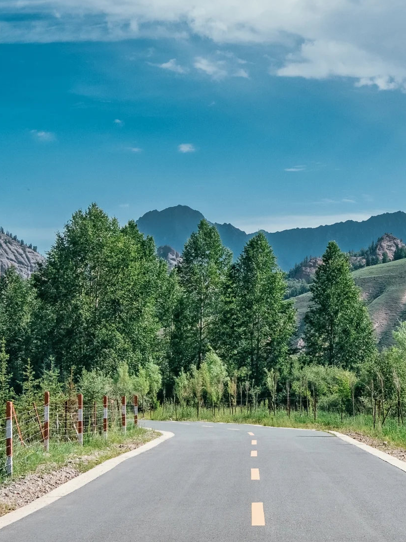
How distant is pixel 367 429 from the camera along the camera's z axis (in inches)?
1041

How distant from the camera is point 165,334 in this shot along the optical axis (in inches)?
2828

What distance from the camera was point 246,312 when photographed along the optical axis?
6006 centimetres

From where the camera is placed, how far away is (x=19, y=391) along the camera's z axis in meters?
68.2

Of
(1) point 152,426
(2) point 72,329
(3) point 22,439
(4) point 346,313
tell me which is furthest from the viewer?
(4) point 346,313

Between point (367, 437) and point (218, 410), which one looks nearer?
point (367, 437)

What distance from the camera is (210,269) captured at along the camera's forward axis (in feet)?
205

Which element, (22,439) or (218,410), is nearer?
(22,439)

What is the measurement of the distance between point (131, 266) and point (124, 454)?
32203 mm

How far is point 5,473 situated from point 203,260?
5227cm

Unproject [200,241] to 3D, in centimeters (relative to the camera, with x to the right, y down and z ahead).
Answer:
(-26, -288, 6396)

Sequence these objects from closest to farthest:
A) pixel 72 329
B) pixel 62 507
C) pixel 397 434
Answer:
pixel 62 507 → pixel 397 434 → pixel 72 329

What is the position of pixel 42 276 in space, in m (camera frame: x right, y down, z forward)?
(-11.80, 0.42, 49.21)

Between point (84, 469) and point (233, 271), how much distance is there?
1952 inches

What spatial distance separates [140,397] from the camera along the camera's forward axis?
5220 centimetres

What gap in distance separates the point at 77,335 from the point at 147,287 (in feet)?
38.9

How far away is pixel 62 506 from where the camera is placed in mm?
9260

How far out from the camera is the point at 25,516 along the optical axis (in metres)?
8.53

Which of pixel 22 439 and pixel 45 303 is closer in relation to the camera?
pixel 22 439

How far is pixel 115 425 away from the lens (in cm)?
2481

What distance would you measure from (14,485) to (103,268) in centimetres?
3732

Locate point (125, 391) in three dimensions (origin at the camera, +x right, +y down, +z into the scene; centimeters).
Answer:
(-518, 803, 4478)

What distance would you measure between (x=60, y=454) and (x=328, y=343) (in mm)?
48858
